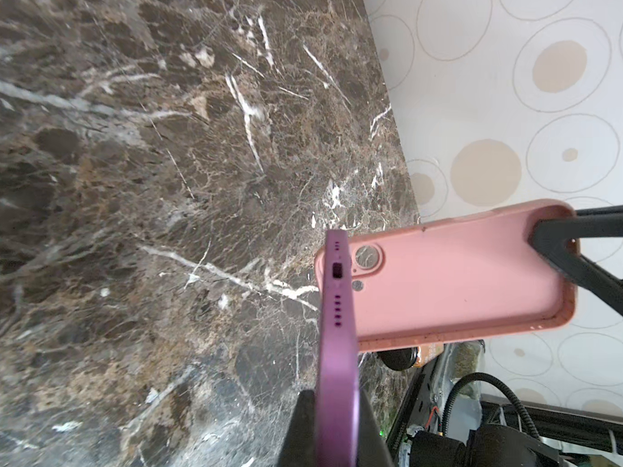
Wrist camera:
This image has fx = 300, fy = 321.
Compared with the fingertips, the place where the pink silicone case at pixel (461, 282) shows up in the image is higher.
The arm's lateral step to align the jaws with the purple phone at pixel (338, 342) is 0.3 centimetres right.
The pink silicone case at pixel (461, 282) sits 12.5 centimetres from the gripper's fingertips.
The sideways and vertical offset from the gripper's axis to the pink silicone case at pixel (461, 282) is 8.3 centimetres right and 2.1 centimetres down.
